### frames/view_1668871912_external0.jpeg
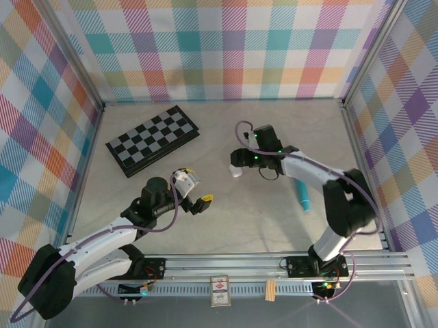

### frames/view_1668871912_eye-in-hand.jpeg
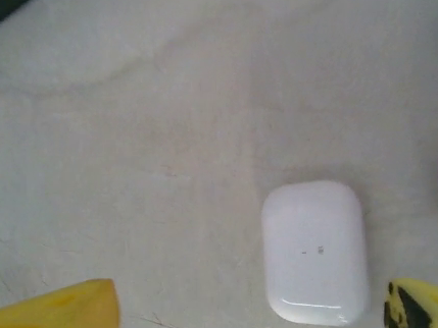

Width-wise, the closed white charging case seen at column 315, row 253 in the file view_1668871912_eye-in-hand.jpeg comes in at 4.4 centimeters.
